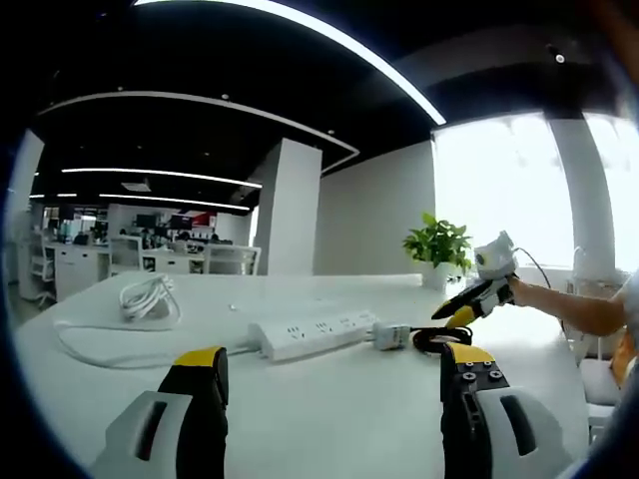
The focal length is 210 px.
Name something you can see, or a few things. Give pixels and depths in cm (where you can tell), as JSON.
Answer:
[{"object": "bundled white cord", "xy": [150, 297]}, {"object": "potted plant", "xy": [439, 244], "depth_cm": 88.4}]

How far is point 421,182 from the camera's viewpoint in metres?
2.443

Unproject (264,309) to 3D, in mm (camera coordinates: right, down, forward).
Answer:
(-138, 126, 422)

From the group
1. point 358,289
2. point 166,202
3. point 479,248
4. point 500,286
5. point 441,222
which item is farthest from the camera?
point 166,202

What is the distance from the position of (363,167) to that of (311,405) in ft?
11.264

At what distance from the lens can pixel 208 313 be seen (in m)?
0.343

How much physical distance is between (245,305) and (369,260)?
8.855 feet

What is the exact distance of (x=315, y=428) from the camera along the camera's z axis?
0.123m

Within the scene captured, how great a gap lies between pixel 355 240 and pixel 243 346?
10.045 ft

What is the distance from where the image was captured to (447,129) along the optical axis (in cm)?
211.2

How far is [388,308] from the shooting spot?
1.671 ft

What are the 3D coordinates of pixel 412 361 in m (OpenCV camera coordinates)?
(0.111, 0.148, 0.237)

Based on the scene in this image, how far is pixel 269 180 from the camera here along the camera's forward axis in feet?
9.221

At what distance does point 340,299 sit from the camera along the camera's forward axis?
0.600 metres

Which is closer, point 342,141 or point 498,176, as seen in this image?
point 498,176

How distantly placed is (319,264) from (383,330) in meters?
3.598

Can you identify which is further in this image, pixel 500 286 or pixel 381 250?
pixel 381 250

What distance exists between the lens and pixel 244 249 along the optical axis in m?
1.520
